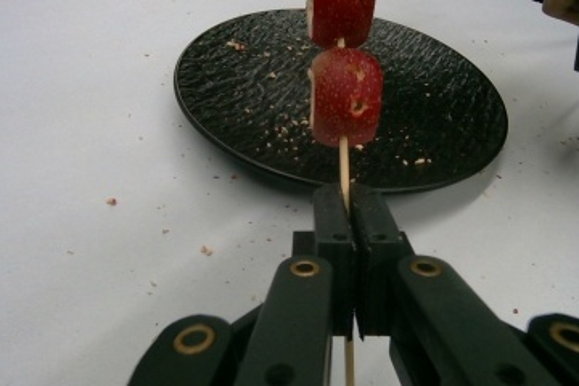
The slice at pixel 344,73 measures 2 centimeters across.
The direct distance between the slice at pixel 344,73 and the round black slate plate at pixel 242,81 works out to 15 centimeters.
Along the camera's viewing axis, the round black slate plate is 23 centimeters out.
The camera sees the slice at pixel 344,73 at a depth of 9 centimeters.
